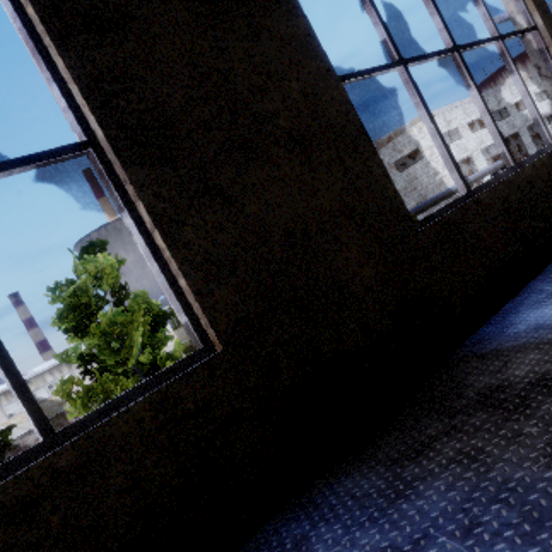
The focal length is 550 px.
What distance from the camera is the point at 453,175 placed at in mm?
4830

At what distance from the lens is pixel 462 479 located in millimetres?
2229

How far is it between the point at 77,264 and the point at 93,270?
43.1 inches

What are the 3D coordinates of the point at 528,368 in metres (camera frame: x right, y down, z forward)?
(1.42, 0.52, 2.98)

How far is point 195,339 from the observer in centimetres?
306

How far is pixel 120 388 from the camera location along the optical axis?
18.9m

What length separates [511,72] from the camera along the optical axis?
234 inches

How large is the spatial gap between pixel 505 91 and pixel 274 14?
54618 mm

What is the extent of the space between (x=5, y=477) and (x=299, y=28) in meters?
3.47

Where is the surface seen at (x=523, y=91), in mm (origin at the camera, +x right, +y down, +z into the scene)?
(2680, -1977, 5917)

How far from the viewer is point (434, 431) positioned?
2.84 m

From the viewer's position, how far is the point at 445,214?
448 cm

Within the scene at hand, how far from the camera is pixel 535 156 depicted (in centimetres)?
562

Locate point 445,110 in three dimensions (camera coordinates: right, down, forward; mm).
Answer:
(13864, -13419, 44952)

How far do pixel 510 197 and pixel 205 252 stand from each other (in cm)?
322

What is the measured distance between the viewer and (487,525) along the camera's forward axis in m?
1.85

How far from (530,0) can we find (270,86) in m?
4.44
